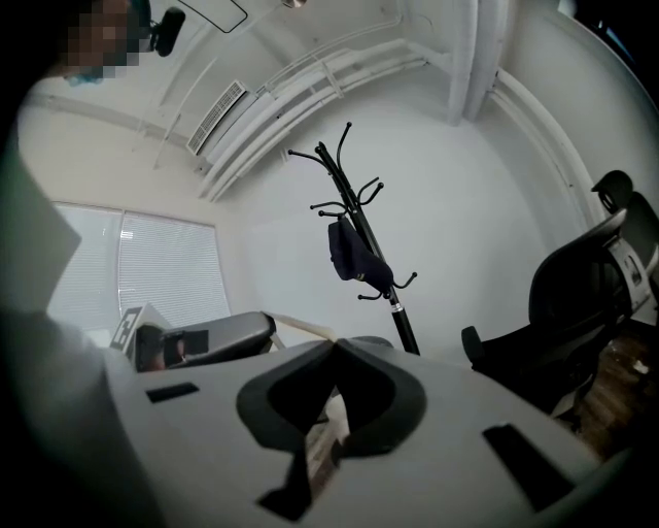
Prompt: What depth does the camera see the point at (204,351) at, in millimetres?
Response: 88 mm

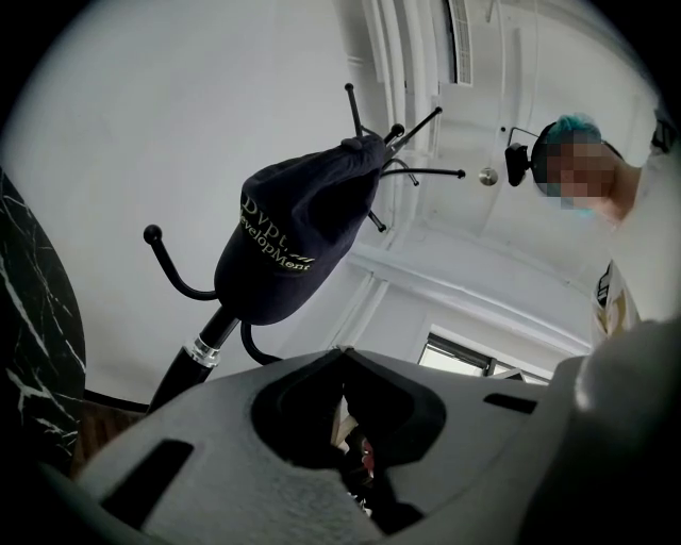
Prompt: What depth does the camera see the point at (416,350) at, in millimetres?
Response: 1371 mm

